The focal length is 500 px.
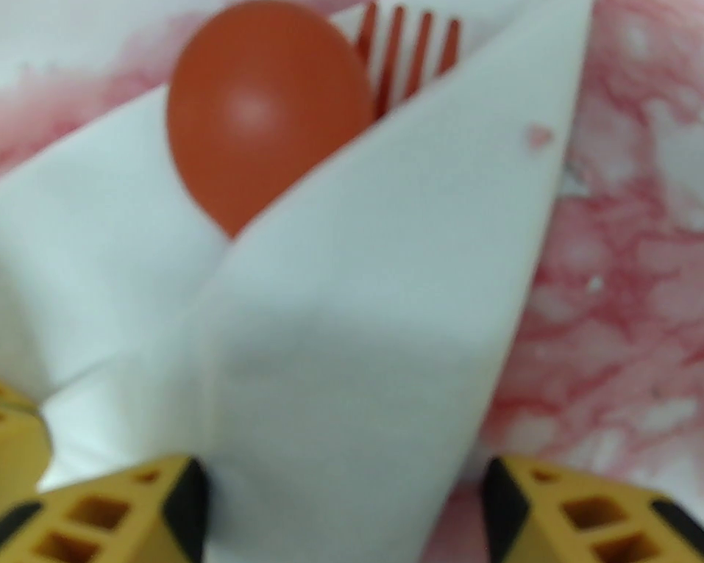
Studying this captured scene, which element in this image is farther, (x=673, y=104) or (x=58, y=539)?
(x=673, y=104)

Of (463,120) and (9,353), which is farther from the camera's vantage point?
(9,353)

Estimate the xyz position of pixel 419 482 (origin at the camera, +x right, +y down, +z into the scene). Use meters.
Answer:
(0.012, 0.037, 0.083)

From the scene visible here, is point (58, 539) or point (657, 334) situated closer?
point (58, 539)

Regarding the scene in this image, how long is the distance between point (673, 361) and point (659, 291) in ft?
0.058

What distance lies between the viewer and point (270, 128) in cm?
7.2

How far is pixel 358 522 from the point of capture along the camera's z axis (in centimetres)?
8.5

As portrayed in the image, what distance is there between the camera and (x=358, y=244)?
79mm

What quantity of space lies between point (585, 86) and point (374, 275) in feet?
0.204

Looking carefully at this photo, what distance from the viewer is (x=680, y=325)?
9.2 centimetres

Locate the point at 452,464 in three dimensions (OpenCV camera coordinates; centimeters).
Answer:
(1.8, 3.4, 8.4)

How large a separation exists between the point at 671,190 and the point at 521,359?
0.051 meters

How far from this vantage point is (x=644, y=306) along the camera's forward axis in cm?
9.2

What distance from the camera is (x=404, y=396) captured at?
0.268 feet

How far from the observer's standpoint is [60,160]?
96 millimetres

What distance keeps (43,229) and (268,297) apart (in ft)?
0.202

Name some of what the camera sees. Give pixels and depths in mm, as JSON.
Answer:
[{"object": "paper napkin", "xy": [362, 303], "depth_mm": 80}, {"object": "red-orange spoon bowl", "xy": [267, 112], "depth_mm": 71}]

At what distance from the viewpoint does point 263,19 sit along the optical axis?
0.069 meters
